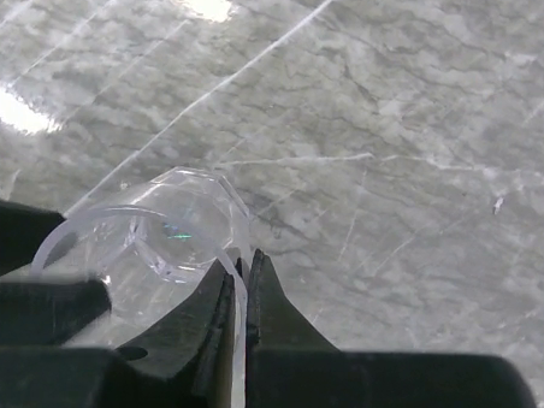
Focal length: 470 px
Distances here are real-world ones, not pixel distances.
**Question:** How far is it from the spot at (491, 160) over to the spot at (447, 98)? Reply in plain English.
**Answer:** Somewhere around 4.6 centimeters.

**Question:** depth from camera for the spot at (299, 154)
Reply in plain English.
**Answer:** It's 28.1 centimeters away.

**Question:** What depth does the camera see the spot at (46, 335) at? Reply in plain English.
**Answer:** Roughly 12.6 centimeters.

